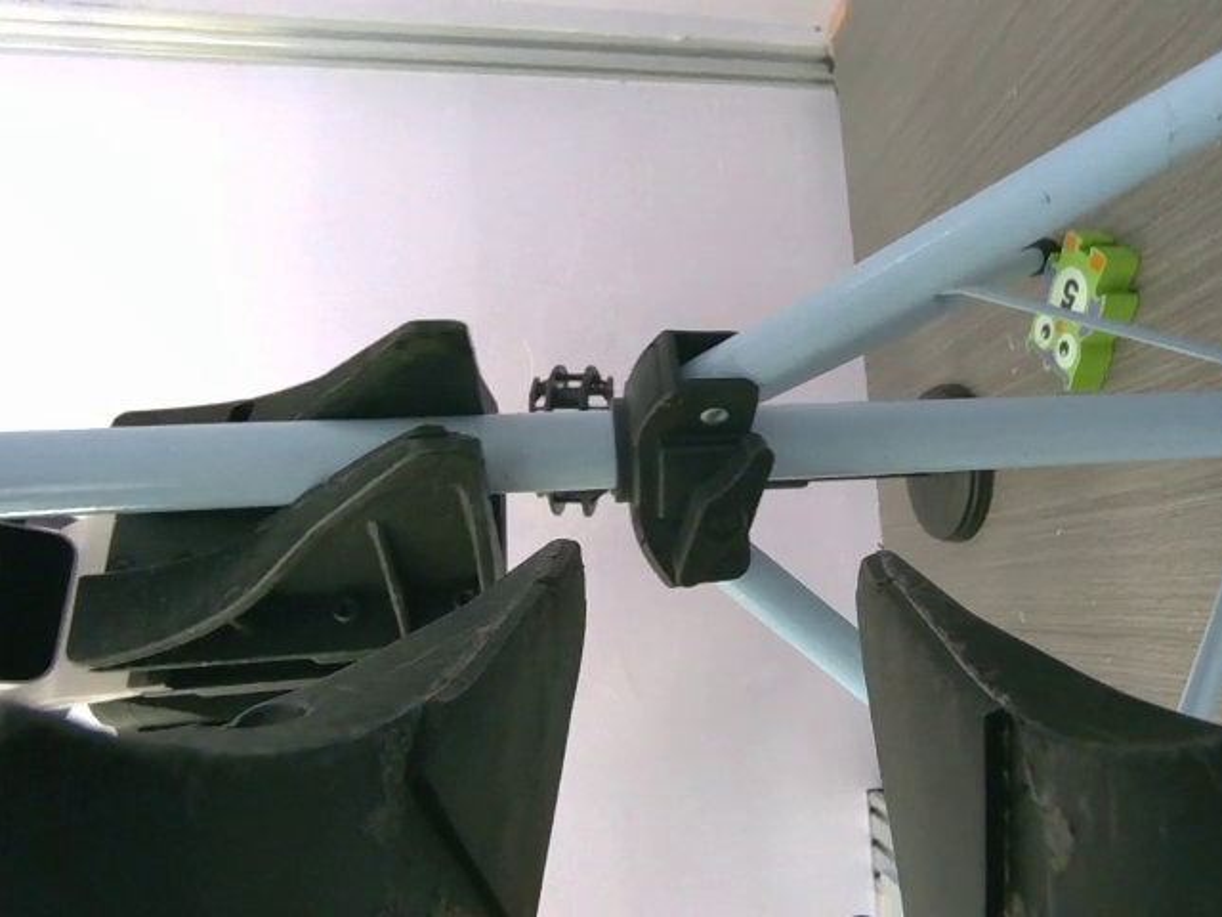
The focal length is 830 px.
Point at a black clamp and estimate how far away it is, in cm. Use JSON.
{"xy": [694, 453], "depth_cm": 18.1}
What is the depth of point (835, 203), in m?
0.845
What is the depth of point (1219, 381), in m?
0.338
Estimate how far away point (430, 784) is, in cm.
7.3
